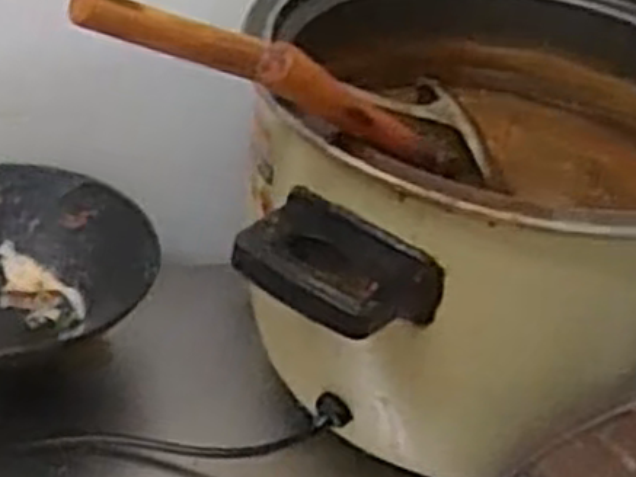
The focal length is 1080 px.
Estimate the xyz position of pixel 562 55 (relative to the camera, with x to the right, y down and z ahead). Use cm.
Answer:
(16.5, -12.4, 73.9)

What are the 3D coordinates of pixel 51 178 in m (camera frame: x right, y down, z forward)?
(-0.188, -0.043, 0.750)

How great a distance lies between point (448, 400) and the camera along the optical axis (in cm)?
59.2

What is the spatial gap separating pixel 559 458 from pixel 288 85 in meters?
0.211

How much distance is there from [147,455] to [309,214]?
0.207 meters

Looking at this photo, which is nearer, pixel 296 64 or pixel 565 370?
pixel 296 64

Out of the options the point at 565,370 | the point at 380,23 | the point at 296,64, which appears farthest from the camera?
the point at 380,23

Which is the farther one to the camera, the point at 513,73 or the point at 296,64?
the point at 513,73

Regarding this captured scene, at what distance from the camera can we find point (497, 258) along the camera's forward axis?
51.8cm

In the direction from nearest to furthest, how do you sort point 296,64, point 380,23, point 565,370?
point 296,64, point 565,370, point 380,23

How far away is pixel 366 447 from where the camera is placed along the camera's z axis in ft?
2.117

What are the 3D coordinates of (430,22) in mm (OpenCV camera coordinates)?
(77, -149, 746)

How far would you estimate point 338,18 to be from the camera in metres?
0.746

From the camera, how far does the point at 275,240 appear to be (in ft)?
1.767

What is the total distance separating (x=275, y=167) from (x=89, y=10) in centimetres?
17.2

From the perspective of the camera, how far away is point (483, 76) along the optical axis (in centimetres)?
75.9

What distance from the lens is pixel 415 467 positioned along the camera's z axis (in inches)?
25.27

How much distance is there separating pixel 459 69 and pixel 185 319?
0.895 ft

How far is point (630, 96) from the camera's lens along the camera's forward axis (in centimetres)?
73.5

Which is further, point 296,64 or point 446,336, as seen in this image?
point 446,336

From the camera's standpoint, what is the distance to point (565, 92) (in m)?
0.747

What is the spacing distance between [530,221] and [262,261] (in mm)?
128

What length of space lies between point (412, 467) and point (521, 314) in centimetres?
14.9
